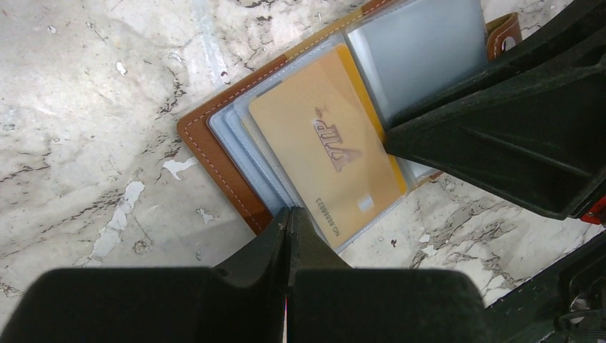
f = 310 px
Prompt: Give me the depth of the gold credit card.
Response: 14.2 cm

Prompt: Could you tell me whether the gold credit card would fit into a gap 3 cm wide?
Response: no

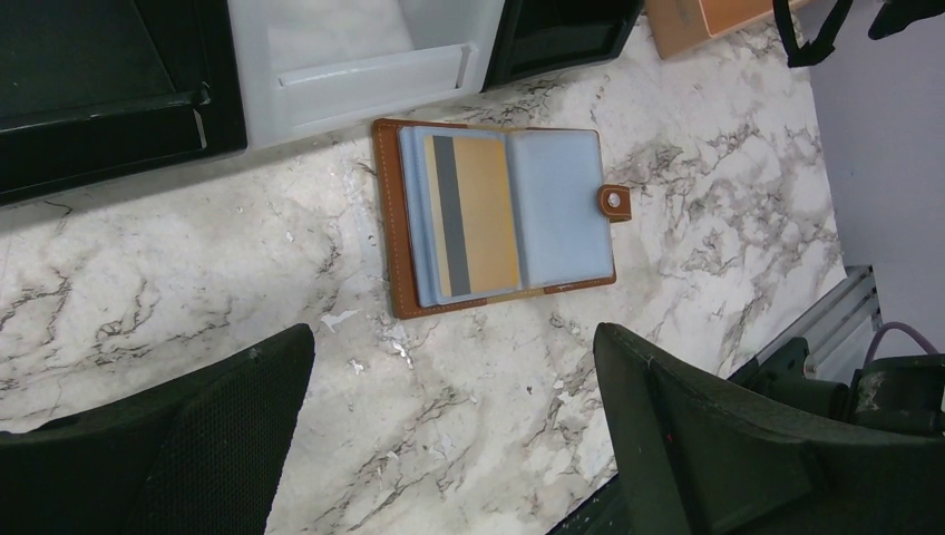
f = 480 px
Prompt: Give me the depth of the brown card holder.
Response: 30.5 cm

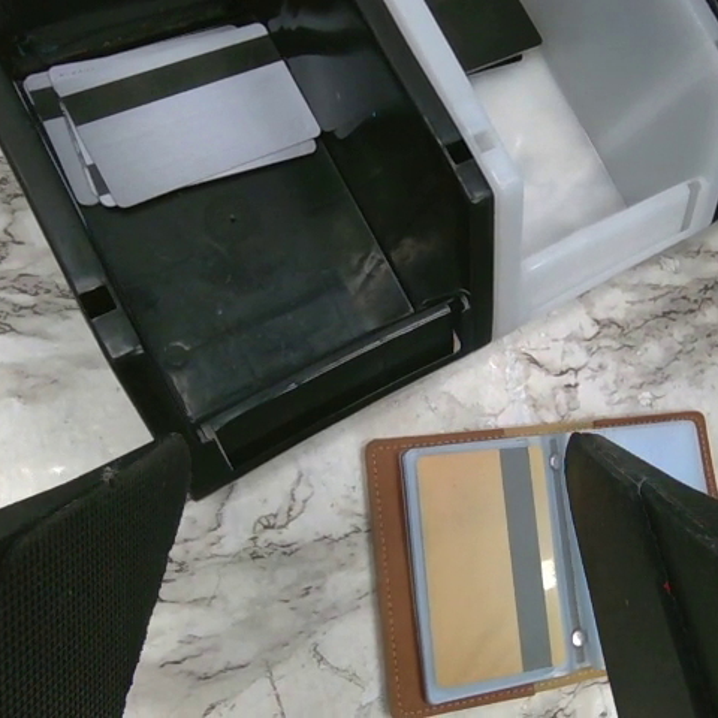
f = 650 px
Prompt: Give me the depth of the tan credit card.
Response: 24.7 cm

